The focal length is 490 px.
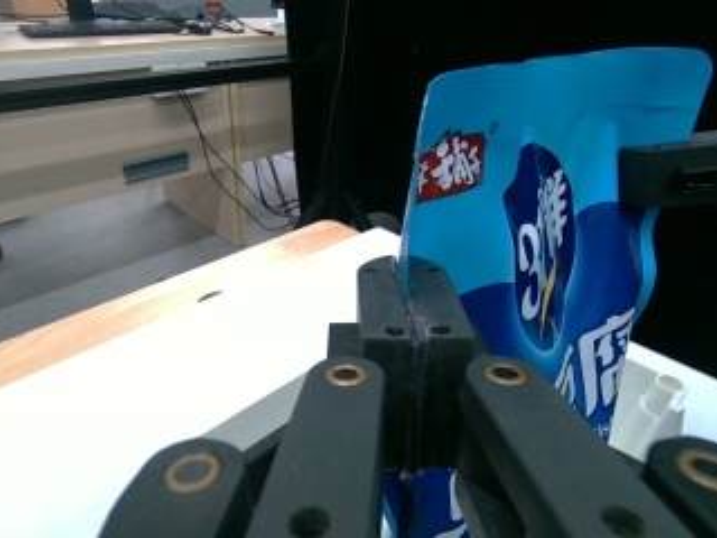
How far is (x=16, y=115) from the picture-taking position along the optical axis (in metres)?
1.180

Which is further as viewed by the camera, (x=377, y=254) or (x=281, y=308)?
(x=377, y=254)

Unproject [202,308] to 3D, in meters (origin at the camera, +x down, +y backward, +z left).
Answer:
(0.042, -0.513, 0.166)

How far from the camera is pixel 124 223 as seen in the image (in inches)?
76.95

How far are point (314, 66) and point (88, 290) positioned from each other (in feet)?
3.287

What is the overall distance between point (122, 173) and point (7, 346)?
42.71 inches

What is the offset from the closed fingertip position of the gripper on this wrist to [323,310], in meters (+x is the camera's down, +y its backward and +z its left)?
(0.036, -0.402, 0.044)

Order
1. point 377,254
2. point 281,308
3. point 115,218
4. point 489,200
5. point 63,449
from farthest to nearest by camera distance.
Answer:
point 115,218 → point 377,254 → point 281,308 → point 63,449 → point 489,200

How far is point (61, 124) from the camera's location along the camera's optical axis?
1261 mm

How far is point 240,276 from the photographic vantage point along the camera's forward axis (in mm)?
593

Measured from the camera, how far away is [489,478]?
2.72 inches

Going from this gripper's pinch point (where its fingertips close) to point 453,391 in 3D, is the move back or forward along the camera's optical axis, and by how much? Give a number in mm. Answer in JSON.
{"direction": "back", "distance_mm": 33}

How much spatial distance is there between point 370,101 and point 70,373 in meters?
1.283

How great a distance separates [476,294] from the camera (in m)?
0.149

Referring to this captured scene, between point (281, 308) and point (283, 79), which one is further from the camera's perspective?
point (283, 79)

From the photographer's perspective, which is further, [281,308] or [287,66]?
[287,66]

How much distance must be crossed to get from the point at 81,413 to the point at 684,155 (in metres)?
0.428

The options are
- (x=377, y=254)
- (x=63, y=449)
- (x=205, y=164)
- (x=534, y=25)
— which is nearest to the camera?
(x=63, y=449)

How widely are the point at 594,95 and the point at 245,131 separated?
159.7cm

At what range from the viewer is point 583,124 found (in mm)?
171

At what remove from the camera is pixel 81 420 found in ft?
1.236

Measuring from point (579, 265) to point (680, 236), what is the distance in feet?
3.634

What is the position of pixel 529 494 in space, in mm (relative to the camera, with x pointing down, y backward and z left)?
(24, -53, -18)

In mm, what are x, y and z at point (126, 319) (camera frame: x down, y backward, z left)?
(54, -511, 247)

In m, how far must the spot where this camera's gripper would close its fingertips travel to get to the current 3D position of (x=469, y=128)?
0.050

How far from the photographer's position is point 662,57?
0.572 feet

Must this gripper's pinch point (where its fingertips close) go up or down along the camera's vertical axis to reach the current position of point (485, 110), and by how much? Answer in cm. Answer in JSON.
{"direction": "up", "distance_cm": 4.9}
